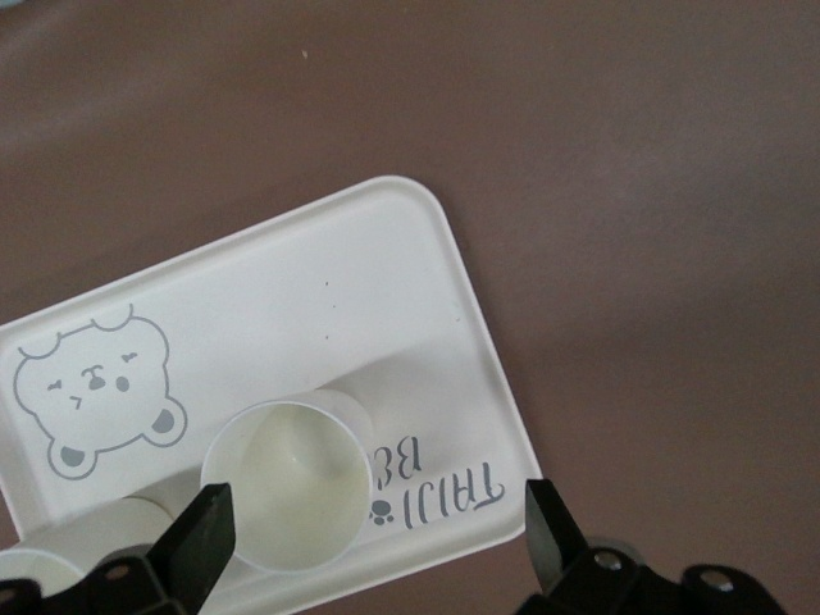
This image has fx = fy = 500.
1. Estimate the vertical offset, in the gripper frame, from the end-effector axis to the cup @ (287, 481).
2.0 inches down
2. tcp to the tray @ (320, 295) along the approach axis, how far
About 5.4 inches
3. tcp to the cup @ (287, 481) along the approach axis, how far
About 4.5 inches
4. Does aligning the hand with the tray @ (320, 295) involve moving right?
No
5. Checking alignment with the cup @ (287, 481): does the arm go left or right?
Left
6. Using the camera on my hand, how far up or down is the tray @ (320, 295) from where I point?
2.1 inches up
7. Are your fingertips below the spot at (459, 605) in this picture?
No
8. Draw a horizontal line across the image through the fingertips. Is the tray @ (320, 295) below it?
No
